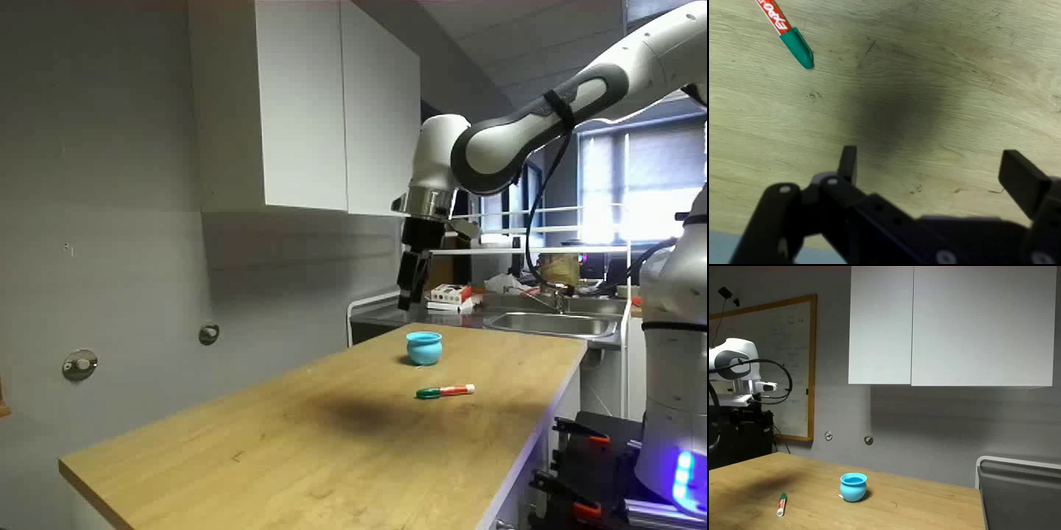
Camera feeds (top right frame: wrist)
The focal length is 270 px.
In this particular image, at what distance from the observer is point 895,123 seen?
0.412m

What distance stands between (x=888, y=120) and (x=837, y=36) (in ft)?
0.461

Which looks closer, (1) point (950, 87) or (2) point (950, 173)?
(1) point (950, 87)

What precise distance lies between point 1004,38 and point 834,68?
224 millimetres

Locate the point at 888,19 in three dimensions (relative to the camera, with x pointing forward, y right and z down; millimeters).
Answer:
(333, 4, -139)

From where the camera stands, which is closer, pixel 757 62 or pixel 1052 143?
pixel 757 62

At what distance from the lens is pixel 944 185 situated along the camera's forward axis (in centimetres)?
48.4

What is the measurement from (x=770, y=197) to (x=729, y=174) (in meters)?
0.417

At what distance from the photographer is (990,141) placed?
1.438 ft

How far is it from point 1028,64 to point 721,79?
0.420 m

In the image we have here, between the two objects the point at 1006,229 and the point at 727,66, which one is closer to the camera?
the point at 1006,229

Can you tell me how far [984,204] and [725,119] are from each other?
46.8 centimetres

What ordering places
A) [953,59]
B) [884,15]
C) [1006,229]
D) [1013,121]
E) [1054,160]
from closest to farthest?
[1006,229] < [884,15] < [953,59] < [1013,121] < [1054,160]

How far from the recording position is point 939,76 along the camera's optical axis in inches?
14.79

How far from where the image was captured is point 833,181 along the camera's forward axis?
0.377 ft

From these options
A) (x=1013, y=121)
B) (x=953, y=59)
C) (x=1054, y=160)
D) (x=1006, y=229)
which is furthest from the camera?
(x=1054, y=160)

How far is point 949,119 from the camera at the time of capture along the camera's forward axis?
41.3 centimetres

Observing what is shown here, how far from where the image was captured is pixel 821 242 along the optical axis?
566 mm

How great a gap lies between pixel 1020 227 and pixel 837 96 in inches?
12.71

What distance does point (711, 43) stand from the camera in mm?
337

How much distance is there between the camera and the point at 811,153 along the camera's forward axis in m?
0.436

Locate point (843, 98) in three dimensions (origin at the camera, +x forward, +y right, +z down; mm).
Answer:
(386, -60, -49)

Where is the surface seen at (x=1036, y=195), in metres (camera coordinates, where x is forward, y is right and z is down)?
(0.128, 0.070, 0.030)
